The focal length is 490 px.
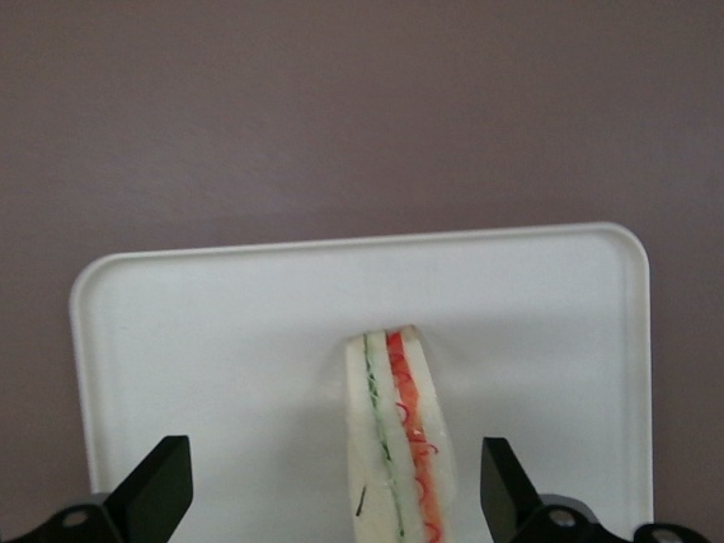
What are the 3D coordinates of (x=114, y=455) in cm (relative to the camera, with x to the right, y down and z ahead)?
(-16.1, 12.0, 32.1)

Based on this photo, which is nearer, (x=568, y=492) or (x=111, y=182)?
(x=111, y=182)

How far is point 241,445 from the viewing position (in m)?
0.326

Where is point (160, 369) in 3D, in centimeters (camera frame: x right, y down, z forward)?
(-13.0, 6.4, 32.1)

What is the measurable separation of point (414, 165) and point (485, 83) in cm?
7.3

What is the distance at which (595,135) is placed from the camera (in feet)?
1.090

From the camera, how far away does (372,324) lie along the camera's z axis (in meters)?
0.328

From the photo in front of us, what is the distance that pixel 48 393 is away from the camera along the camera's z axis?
1.051 feet

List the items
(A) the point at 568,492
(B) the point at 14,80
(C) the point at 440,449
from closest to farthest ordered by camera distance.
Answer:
(C) the point at 440,449
(B) the point at 14,80
(A) the point at 568,492

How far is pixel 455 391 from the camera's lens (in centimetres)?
33.2

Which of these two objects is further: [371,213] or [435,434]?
[371,213]

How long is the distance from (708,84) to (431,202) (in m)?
0.210

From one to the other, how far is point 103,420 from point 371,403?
0.177 meters

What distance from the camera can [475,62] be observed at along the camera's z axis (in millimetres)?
327

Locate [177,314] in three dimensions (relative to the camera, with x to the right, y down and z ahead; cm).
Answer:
(-11.9, 2.8, 32.0)

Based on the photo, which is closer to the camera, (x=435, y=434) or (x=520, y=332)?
(x=435, y=434)

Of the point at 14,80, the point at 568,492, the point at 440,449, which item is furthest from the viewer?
the point at 568,492

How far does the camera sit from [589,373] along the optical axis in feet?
1.105

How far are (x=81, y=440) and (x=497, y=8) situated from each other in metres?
0.394

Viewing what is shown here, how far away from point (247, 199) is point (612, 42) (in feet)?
0.875

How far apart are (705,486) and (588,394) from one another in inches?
4.56

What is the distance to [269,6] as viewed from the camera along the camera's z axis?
319 millimetres

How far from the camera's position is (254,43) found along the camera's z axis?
32.0cm
